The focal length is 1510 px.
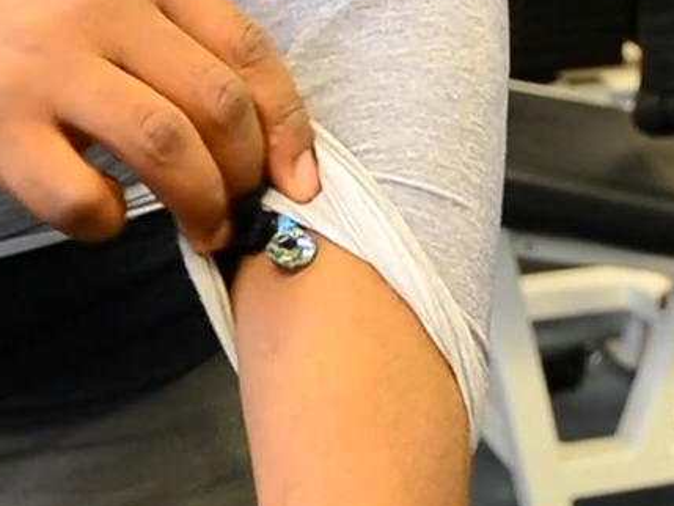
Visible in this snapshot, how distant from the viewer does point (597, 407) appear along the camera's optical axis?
2183 mm

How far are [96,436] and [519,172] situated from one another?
3.33 feet

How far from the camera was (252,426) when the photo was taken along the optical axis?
1.47ft

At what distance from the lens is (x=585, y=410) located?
217cm

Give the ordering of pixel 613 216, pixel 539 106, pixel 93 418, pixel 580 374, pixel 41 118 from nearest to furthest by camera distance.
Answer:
pixel 41 118
pixel 93 418
pixel 613 216
pixel 539 106
pixel 580 374

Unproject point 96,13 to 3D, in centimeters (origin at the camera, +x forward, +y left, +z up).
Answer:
(39, 6, 6)

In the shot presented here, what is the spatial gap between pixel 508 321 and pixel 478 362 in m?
1.27

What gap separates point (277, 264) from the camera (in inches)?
17.7

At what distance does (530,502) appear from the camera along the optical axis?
1747mm

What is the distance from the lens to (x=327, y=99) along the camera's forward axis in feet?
1.50

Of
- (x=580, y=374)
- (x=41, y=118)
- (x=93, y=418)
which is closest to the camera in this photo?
(x=41, y=118)

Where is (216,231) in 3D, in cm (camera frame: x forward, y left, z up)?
(44, 4, 1)

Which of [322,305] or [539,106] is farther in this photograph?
[539,106]

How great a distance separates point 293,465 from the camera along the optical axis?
425mm

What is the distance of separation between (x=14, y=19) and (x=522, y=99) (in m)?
1.53

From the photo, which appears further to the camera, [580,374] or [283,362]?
[580,374]

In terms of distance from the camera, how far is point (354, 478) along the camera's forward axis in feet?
1.35

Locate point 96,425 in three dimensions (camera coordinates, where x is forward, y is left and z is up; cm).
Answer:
(60, 10, -7)

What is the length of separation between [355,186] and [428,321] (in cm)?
4

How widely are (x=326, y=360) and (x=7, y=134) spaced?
11 centimetres

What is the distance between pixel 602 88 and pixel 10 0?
6.57ft

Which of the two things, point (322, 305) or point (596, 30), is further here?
point (596, 30)

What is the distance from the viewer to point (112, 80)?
39 centimetres
